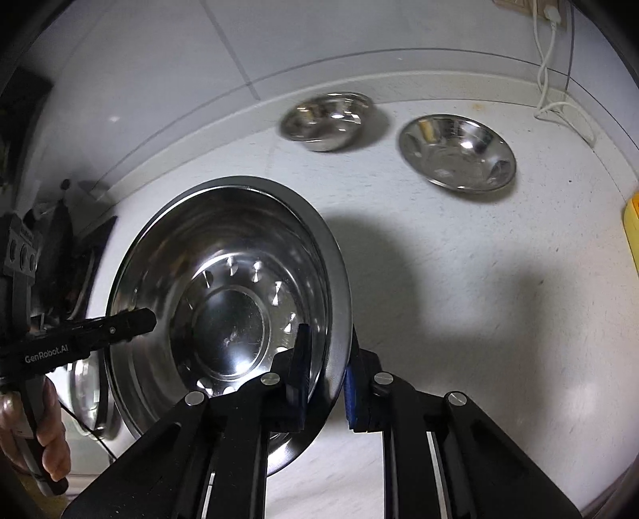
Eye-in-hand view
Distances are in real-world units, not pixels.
how far is it the spot at pixel (243, 132) to the spot at pixel (135, 358)

about 38.8 centimetres

Depth to the spot at pixel (393, 409), please.

about 5.9 centimetres

I want to know how far the spot at pixel (243, 132) is from the camera.

about 36.9 centimetres

